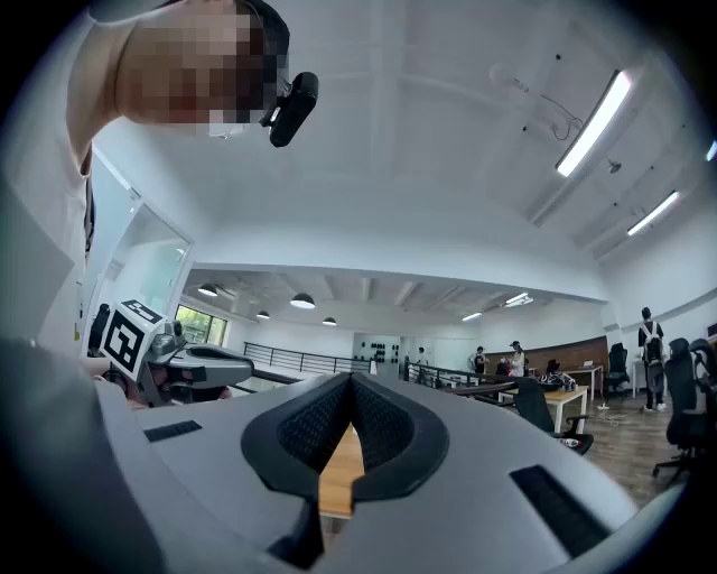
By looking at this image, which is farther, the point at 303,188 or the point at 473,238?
the point at 303,188

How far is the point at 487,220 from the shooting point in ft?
7.31

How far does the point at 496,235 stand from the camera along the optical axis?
212.5 cm

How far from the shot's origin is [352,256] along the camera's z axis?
77.93 inches

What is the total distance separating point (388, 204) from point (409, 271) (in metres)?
1.09

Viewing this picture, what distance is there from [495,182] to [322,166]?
107.65 inches

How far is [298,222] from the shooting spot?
86.28 inches

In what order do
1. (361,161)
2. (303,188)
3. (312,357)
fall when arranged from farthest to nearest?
1. (312,357)
2. (303,188)
3. (361,161)

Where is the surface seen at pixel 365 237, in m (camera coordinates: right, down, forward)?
(0.091, -0.626, 2.076)

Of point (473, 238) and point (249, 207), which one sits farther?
point (249, 207)

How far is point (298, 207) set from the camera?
2.29 m

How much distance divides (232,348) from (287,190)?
301.77 inches

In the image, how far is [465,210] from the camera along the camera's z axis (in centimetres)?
228.5

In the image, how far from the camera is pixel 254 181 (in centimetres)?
241.6

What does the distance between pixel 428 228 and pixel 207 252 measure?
10.820 ft

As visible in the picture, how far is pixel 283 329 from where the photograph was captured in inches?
303.48

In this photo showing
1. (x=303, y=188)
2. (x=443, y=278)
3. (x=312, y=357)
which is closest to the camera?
(x=443, y=278)

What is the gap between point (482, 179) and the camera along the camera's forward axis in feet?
6.71

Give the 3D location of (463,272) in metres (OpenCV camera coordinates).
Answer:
(1.284, -0.173, 1.891)

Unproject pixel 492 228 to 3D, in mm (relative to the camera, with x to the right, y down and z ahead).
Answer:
(2090, -921, 2177)

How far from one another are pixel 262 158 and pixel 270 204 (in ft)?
2.50

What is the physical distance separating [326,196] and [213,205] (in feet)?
7.45
